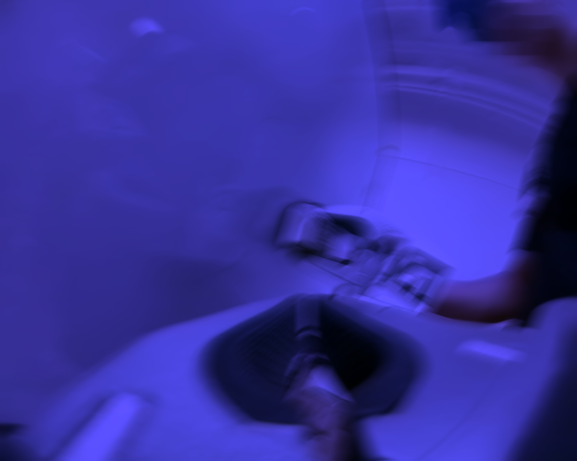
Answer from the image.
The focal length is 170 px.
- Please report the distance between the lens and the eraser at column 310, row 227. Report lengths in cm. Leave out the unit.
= 23.2
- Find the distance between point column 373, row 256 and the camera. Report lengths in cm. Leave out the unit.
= 21.7
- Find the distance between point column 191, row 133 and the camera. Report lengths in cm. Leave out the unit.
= 11.2
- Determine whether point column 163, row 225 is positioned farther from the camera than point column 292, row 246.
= no
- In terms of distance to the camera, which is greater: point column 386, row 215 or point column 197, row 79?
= point column 386, row 215
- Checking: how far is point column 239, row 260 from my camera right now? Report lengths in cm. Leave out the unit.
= 20.2
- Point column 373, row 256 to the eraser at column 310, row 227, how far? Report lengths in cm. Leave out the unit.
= 9.3
